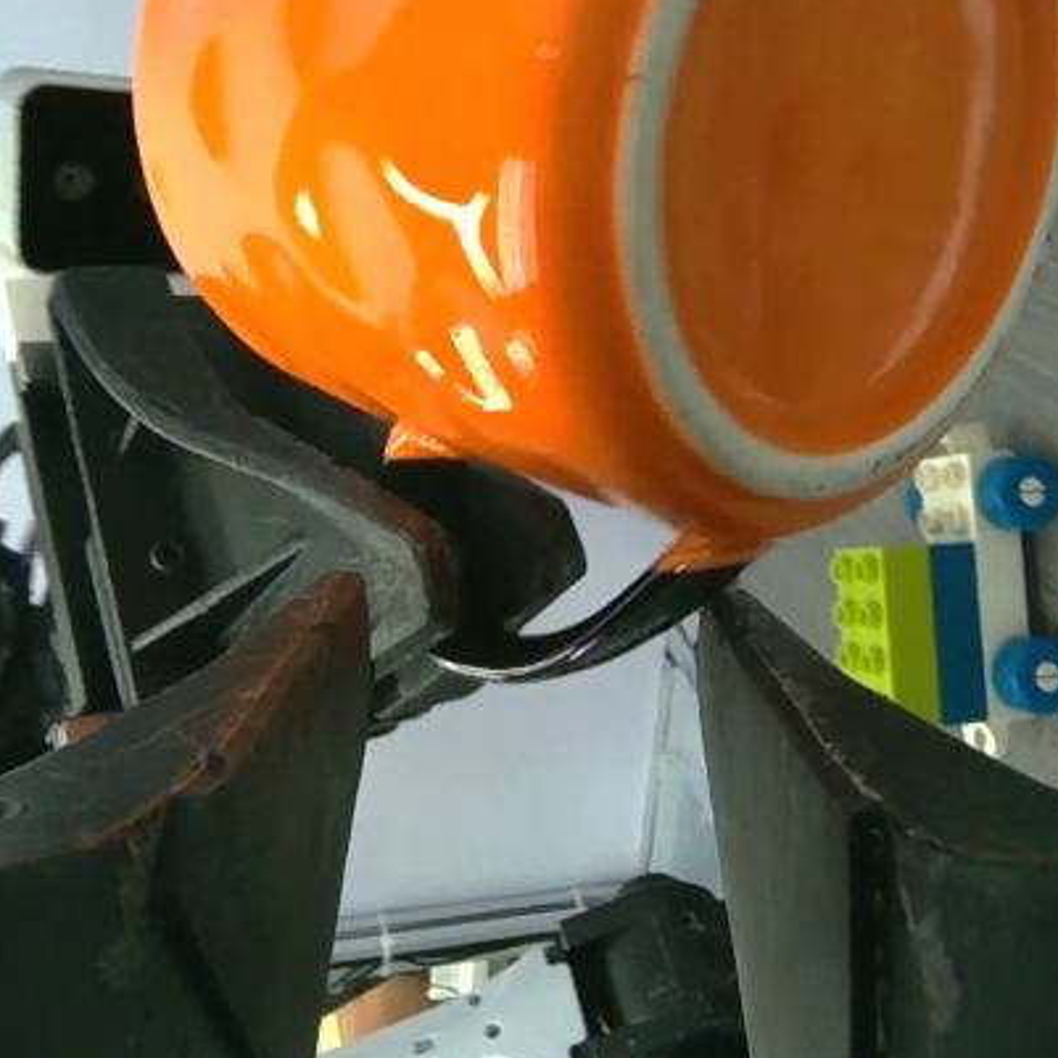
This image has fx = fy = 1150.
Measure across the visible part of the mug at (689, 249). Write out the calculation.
Physical size ≈ 10.2 cm
Edges: (172, 249), (1040, 249)
Apparent size = 1040 - 172 = 868 px
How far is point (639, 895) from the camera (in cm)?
48.8
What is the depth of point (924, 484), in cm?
42.6
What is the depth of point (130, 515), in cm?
21.1
